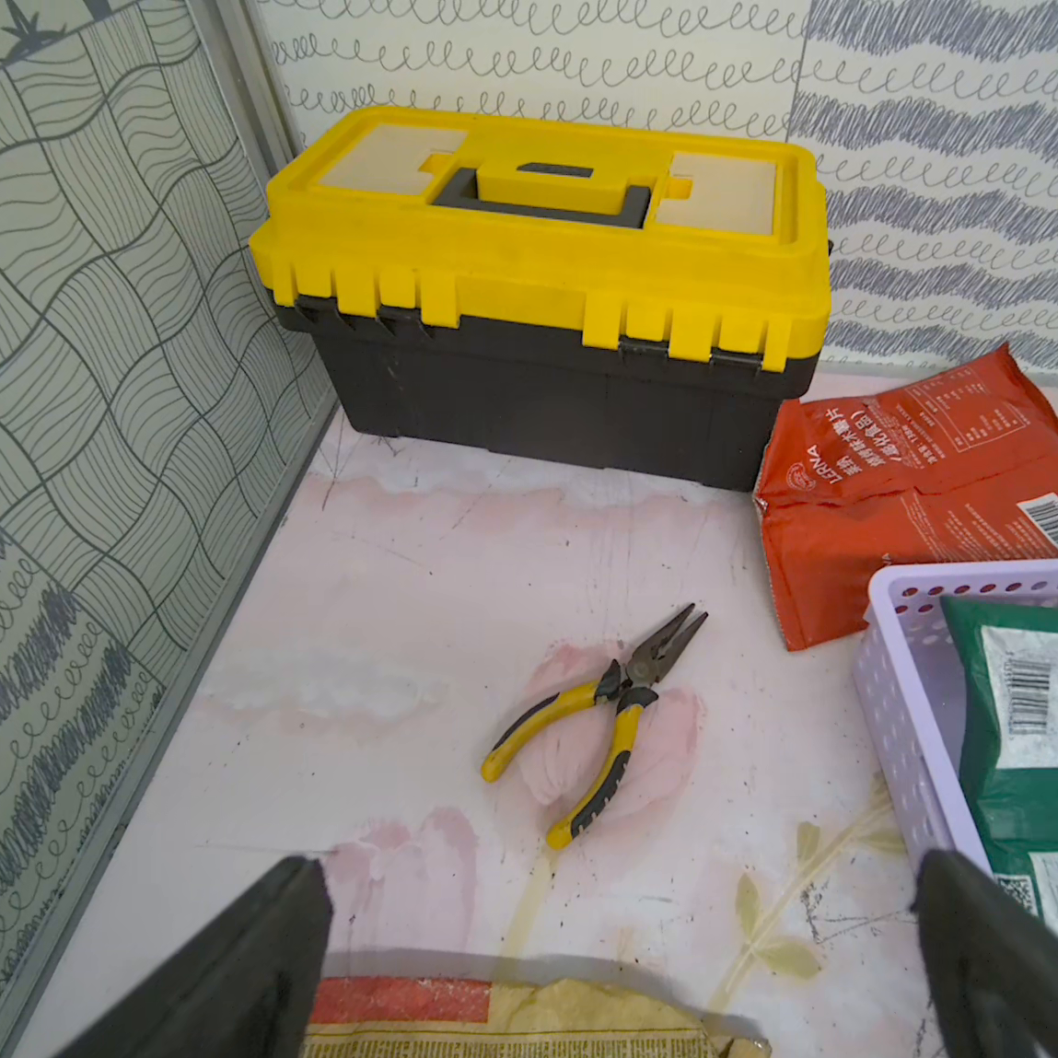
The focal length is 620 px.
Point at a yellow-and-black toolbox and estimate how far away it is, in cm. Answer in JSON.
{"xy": [550, 289], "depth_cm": 35.8}
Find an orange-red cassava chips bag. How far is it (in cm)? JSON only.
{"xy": [942, 470], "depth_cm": 46.9}
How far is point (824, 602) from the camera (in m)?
0.40
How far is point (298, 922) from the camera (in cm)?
8.8
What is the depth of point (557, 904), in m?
0.31
